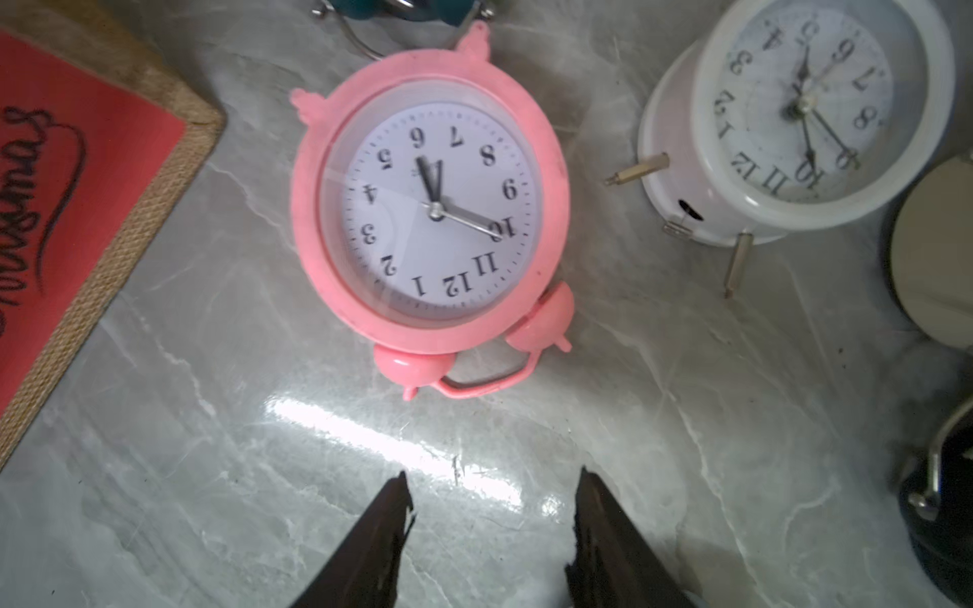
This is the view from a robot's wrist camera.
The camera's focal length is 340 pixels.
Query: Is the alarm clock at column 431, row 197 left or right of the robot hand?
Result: It's left for the alarm clock at column 431, row 197.
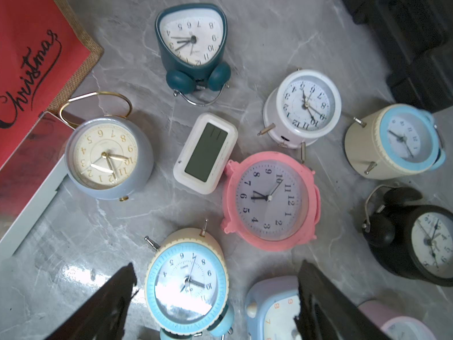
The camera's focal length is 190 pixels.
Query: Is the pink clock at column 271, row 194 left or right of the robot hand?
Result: It's right for the pink clock at column 271, row 194.
